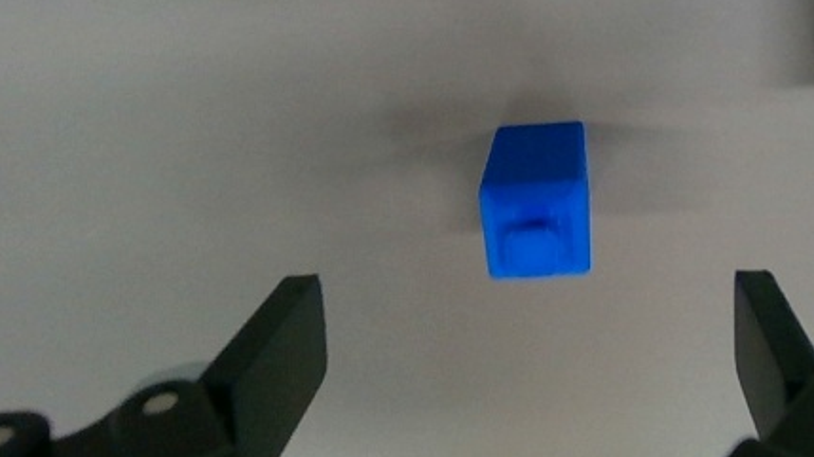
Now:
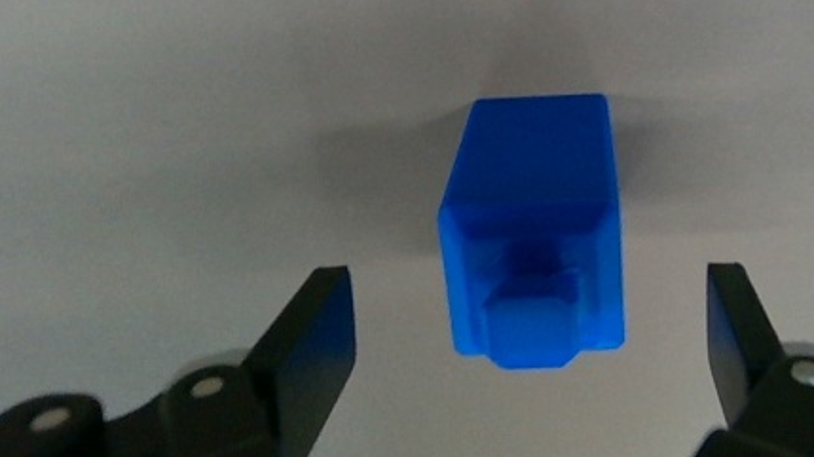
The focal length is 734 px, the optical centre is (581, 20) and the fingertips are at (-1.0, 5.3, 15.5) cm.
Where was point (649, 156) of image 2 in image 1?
[613, 160]
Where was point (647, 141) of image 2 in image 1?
[611, 150]
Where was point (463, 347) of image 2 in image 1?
[495, 273]
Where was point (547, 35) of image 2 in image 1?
[543, 83]
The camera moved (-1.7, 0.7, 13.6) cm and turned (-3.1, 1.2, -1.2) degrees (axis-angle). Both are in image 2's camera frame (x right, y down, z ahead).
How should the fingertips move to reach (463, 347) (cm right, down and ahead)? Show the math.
In image 1: (495, 273)
Lens distortion: small
With the camera's turn undone = (495, 273) rotated by (3.1, -1.2, 1.2) degrees = (476, 228)
Disparity in y = 228 - 347 = -119 px
Pixels from centre = 228 - 20 = 208 px
Depth = (focal length · move down - pixels from centre · move ahead) / disparity = (734 · 0.7 - 208 · 13.6) / (-119) = (513.8 - 2828.8) / (-119) = -2315 / (-119) = 19.5 cm
Right of the camera = (x - centre x) · depth / focal length = (463 - 581) · 19.5 / 734 = -3.1 cm
Down from the camera = (y - centre y) · depth / focal length = (347 - 20) · 19.5 / 734 = 8.7 cm
From the fingertips = (right, down, depth) - fingertips = (-3.1, 8.7, 19.5) - (-1.0, 5.3, 15.5) = (-2.1, 3.4, 4.0) cm
Is that point where the fingertips would close? no
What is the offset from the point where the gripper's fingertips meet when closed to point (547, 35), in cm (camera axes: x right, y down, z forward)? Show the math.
In image 1: (543, 83)
Lens distortion: small, but the point shifts too little to triangulate reliably
Estimated depth ≈ 23.8 cm
Right of the camera = (x - centre x) · depth / focal length = (547 - 581) · 23.8 / 734 = -1.1 cm
Down from the camera = (y - centre y) · depth / focal length = (35 - 20) · 23.8 / 734 = 0.5 cm
From the fingertips = (right, down, depth) - fingertips = (-1.1, 0.5, 23.8) - (-1.0, 5.3, 15.5) = (-0.1, -4.8, 8.3) cm
Is that point where the fingertips would close? no
